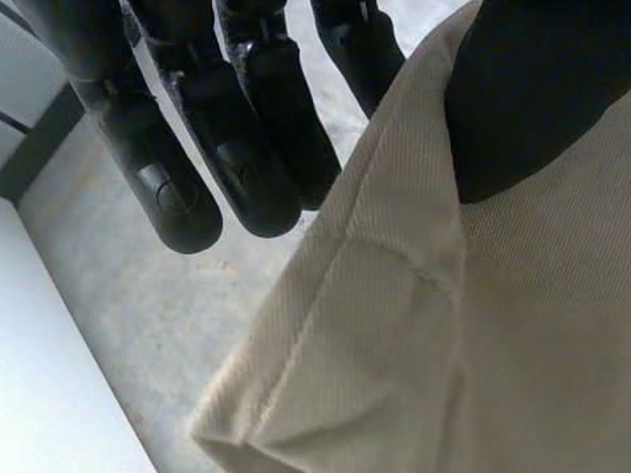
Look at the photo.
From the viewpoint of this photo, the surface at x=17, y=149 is 114.7 cm away.
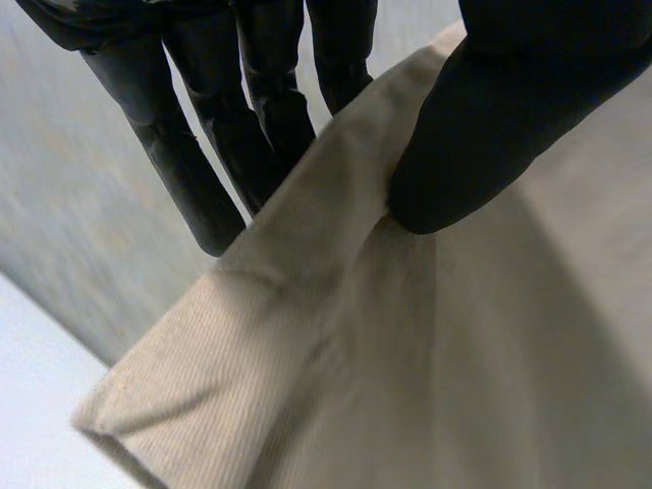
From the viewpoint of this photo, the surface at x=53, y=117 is 64.9 cm away.
